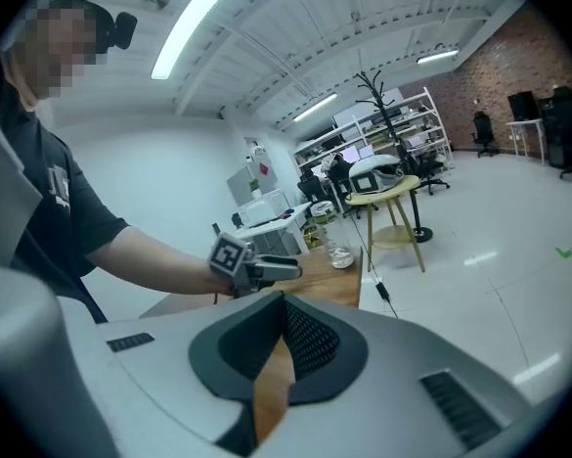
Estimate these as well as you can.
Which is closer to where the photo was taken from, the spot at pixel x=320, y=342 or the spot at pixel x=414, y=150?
the spot at pixel x=320, y=342
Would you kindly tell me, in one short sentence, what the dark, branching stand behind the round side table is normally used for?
It is normally used for hanging coats, hats and bags.
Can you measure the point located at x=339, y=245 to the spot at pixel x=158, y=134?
about 2.40 meters
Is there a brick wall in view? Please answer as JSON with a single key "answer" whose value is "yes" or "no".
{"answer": "yes"}
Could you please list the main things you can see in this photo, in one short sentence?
I can see a person, gripper jaws, a wooden table, a clear container, a round yellowish side table, a coat stand, white shelves and office chairs.
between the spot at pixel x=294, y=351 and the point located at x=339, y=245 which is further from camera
the point located at x=339, y=245
